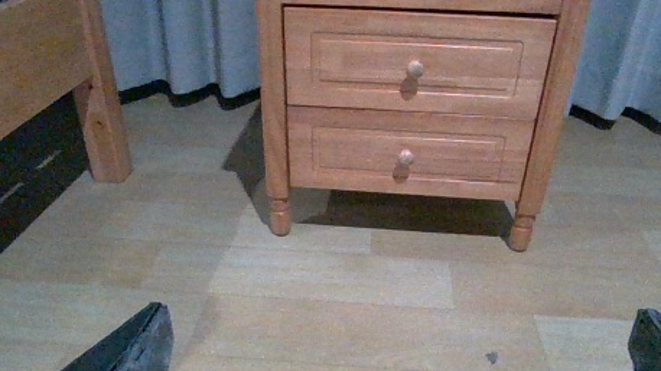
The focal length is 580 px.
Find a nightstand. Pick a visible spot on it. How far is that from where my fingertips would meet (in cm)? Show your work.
Where the fingertips would meet: pixel (397, 328), depth: about 10.2 cm
Nightstand: pixel (423, 36), depth: about 78.4 cm
Ahead = object depth - fingertip depth = 78.4 - 10.2 = 68.2 cm
Right of the fingertips: about 9.5 cm
Down from the fingertips: about -25.4 cm
Distance = sqrt(ahead^2 + right^2 + down^2) = sqrt(68.2^2 + 9.5^2 + (-25.4)^2) = 73.4 cm
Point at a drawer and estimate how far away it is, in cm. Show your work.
Location: (352, 58)
Edges: (287, 56), (546, 69)
Apparent span = sqrt((546 - 287)^2 + (69 - 56)^2) = 259 px
Physical span: about 36.0 cm
Depth = focal length * physical span / apparent span = 580 * 36.0 / 259 = 80.6 cm
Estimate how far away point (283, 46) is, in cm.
80.0
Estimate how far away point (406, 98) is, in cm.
83.1
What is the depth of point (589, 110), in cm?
135.9
